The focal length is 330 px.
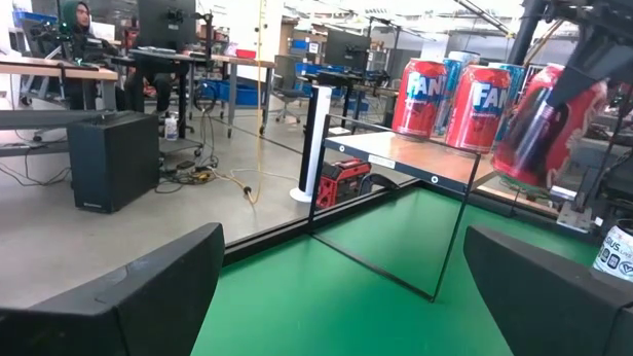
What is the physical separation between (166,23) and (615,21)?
2.885 metres

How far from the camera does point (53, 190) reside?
6.953ft

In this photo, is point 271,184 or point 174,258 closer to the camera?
point 174,258

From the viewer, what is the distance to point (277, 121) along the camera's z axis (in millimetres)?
4686

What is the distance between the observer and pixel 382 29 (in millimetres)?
4021

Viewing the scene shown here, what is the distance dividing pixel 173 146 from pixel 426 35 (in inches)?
124.52

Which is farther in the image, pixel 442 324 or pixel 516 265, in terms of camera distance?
pixel 442 324

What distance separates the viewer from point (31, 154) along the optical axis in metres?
2.559

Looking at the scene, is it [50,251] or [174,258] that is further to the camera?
[50,251]

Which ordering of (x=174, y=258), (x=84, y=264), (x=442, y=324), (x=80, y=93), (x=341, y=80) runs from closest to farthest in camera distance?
(x=174, y=258) < (x=442, y=324) < (x=84, y=264) < (x=80, y=93) < (x=341, y=80)

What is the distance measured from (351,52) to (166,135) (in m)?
2.044

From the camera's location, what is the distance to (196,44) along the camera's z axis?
2.840 metres

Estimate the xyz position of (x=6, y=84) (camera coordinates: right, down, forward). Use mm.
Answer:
(-2864, -859, 3039)

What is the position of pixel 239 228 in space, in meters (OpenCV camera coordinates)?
(-0.467, 0.310, 2.026)

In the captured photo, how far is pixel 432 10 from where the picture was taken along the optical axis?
12.684 ft

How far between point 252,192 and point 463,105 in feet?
7.297

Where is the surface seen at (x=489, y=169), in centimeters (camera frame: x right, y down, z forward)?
(20.4, -1.0, 39.1)

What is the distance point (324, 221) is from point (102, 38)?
2.770m

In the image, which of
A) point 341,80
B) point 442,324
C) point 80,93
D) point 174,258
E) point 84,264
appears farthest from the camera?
point 341,80

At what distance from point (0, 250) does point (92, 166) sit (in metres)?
0.560

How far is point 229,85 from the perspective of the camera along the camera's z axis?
360.8cm

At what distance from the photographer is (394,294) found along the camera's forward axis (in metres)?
0.377

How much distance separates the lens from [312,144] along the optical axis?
2.495 m
